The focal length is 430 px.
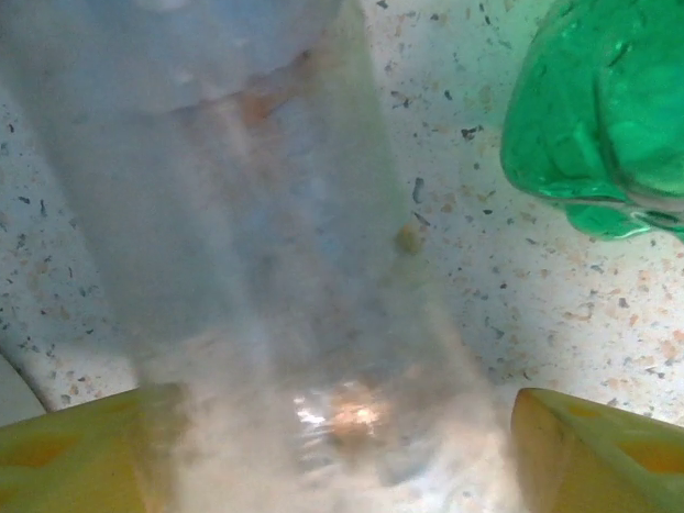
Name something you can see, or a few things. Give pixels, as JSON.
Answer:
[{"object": "green bottle", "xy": [604, 100]}]

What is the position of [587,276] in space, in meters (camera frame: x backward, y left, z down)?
(-0.102, -0.059, 0.005)

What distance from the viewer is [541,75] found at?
88 mm

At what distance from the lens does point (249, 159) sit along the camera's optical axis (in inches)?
4.05

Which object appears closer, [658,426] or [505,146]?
[658,426]

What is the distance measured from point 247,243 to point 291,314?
0.020m

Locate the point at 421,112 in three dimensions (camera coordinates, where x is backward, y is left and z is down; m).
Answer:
(-0.105, -0.020, -0.035)

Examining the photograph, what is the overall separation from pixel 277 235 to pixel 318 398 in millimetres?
40

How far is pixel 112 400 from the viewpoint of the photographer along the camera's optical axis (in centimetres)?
8.1

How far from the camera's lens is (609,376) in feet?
0.334

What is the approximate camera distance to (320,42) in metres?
0.104

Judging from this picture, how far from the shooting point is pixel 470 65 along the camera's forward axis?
0.338ft

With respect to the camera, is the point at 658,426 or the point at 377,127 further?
the point at 377,127

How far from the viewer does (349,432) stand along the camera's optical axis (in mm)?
104

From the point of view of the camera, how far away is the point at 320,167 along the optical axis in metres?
0.104

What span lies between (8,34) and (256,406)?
4.80 inches

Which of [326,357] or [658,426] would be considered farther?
[326,357]

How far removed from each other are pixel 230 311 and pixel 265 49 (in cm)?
6.4
